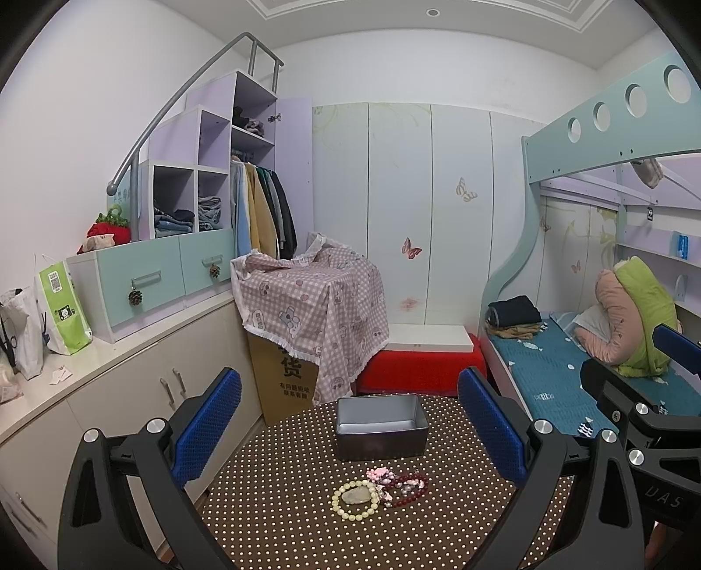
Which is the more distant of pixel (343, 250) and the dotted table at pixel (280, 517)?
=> pixel (343, 250)
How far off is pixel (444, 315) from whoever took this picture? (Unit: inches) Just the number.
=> 68.2
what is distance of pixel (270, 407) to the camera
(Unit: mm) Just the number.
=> 1286
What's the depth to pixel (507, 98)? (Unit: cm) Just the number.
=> 125.2
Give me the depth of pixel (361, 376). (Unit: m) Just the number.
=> 1.550
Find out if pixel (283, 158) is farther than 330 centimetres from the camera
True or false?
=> false
